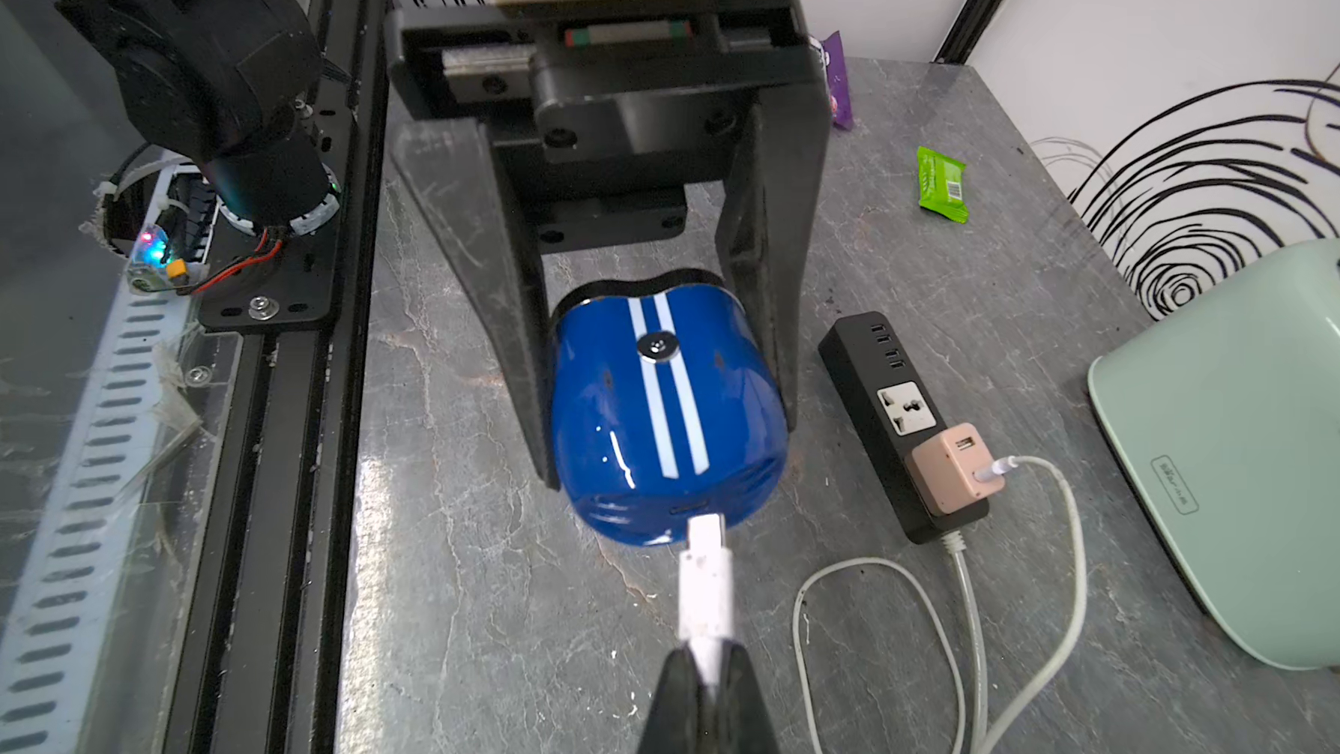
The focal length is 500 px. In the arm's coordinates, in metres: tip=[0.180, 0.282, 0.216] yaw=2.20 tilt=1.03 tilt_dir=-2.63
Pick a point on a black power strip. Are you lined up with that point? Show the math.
Black power strip: at (892, 411)
Where the gripper would land if lowered straight down: (632, 702)
Error right in the image: about 0.165 m
Error up in the image: about 0.168 m
Image right, in the arm's axes = (cos(yaw), sin(yaw)) = (cos(2.20), sin(2.20)) = (-0.589, 0.808)
Image up, in the arm's axes = (-sin(yaw), cos(yaw)) = (-0.808, -0.589)
Move = error right * image right + error up * image up = 0.165 * (-0.589, 0.808) + 0.168 * (-0.808, -0.589) = (-0.233, 0.034) m
Target = tip + move = (0.180, 0.282) + (-0.233, 0.034) = (-0.053, 0.316) m
Distance to move = sqrt((-0.233)^2 + 0.034^2) = 0.235 m
Lined up (within 0.02 m)? 0.235 >= 0.02, so no
